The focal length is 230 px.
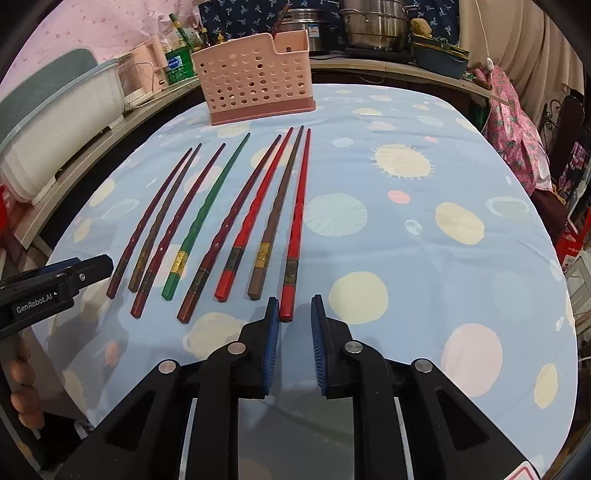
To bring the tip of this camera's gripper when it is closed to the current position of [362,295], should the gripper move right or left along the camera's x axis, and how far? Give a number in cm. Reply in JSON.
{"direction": "right", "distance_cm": 3.7}

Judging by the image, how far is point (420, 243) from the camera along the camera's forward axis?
14.5 cm

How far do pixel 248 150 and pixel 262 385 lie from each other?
0.256 m

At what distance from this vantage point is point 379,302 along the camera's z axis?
0.410 feet

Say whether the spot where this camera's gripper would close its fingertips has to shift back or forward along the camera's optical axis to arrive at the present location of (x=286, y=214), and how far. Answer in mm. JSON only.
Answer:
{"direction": "forward", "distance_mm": 49}

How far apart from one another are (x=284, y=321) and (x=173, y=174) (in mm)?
240

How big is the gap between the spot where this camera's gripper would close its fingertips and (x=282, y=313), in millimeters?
10

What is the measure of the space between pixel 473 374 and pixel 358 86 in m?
0.566

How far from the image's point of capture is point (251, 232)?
0.561 feet

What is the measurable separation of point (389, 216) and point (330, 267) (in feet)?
0.209

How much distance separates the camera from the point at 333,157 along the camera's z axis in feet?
0.721

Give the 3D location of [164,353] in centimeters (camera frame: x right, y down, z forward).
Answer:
(-8.6, 6.9, 11.9)

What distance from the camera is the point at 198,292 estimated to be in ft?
0.467

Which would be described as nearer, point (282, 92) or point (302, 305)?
point (302, 305)

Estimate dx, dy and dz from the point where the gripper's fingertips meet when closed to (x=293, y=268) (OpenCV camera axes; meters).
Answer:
(-0.003, -0.024, 0.017)

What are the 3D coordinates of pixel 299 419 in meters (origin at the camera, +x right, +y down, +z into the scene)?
(0.001, 0.085, 0.091)

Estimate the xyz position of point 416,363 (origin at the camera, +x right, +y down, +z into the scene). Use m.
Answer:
(0.042, 0.040, 0.065)

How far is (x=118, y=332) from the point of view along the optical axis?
129 millimetres

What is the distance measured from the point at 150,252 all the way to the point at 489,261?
27.8cm

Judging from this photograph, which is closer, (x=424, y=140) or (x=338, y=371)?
(x=338, y=371)

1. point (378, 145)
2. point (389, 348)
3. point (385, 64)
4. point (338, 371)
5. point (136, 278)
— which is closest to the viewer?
point (338, 371)

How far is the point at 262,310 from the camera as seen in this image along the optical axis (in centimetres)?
13.2

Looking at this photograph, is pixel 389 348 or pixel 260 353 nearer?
pixel 260 353

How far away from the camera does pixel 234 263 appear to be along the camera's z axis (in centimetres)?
15.0

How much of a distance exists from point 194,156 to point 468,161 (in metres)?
0.354

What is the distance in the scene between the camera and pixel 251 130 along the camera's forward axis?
0.962 feet

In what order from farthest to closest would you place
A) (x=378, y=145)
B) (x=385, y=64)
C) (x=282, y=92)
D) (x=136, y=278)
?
(x=385, y=64), (x=282, y=92), (x=378, y=145), (x=136, y=278)
